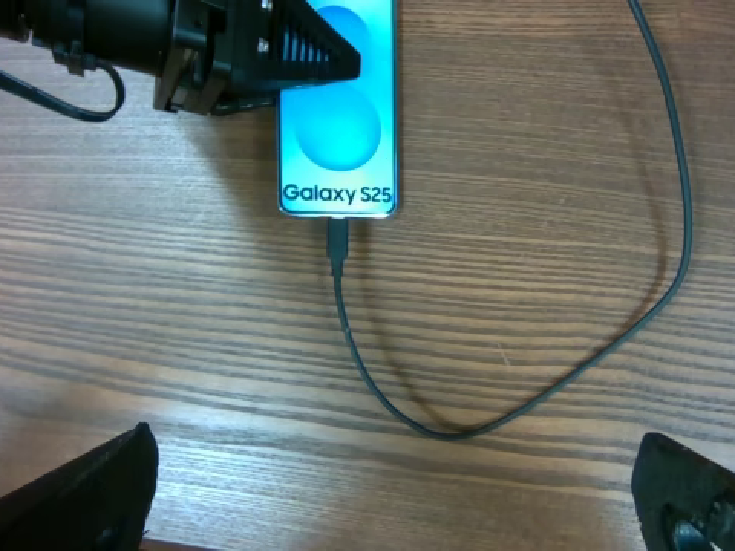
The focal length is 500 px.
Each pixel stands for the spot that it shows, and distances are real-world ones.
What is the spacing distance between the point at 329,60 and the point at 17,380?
0.31m

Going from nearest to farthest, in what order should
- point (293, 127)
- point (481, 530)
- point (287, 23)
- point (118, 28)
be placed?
point (118, 28) → point (287, 23) → point (293, 127) → point (481, 530)

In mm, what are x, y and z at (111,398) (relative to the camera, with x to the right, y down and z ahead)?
(-176, 85, 350)

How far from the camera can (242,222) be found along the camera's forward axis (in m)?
0.32

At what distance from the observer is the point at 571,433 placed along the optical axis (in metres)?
0.28

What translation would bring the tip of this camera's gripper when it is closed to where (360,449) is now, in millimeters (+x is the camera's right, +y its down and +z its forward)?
(-9, 75, 218)

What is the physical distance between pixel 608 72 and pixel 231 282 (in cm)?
26.0

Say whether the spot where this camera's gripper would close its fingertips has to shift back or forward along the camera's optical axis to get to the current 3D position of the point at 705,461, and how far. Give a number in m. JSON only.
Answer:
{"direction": "back", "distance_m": 0.019}

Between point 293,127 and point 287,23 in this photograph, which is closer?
point 287,23

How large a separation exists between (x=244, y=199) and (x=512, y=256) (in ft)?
0.56

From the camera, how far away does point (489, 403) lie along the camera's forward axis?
29.5cm

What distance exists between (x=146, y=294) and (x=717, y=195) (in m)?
0.36

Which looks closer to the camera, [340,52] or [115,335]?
[340,52]

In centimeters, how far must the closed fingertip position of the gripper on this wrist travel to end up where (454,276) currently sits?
21.0

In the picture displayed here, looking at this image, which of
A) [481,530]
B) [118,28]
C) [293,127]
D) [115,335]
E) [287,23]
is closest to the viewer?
[118,28]

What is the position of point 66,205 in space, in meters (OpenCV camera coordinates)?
(-0.207, -0.048, 0.351)

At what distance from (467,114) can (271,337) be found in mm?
184

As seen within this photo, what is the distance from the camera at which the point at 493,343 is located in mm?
293

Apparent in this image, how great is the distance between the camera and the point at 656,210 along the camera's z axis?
0.27 meters

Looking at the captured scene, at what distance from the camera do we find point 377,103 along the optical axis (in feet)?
0.93

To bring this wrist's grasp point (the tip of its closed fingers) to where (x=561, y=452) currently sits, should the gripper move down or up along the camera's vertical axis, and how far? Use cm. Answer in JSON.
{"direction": "down", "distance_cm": 7.0}

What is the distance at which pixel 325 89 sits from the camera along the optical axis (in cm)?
28.0

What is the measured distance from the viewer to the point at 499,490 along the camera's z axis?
29.5 centimetres

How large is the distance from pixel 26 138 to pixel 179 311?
0.544 ft

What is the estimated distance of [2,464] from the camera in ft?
1.22

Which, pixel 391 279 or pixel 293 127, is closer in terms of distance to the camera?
pixel 293 127

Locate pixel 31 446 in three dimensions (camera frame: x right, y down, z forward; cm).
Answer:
(-23.9, 12.2, 36.5)
